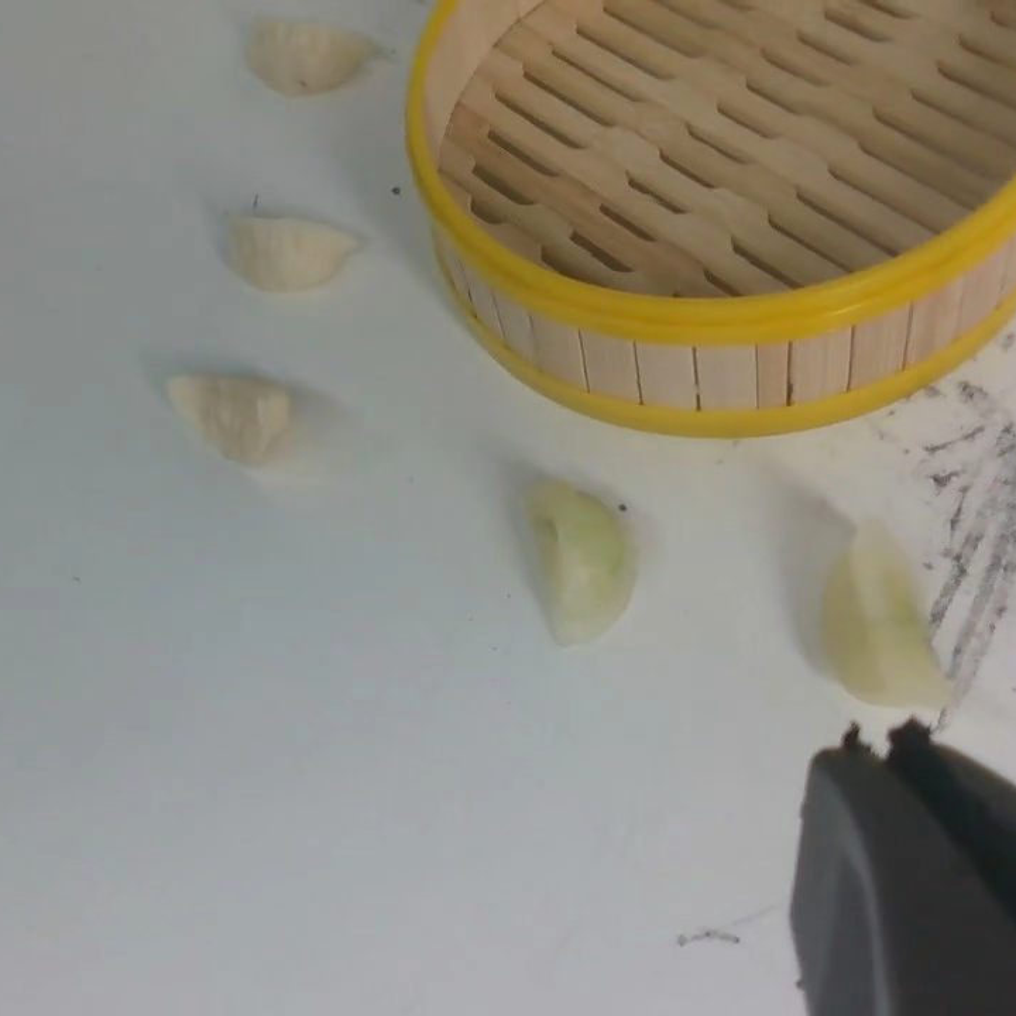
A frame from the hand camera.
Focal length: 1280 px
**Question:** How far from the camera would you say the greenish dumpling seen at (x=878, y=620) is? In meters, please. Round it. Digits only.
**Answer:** 0.37

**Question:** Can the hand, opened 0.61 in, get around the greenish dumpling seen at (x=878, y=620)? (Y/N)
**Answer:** N.

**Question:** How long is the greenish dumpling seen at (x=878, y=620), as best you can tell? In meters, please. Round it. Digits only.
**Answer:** 0.05

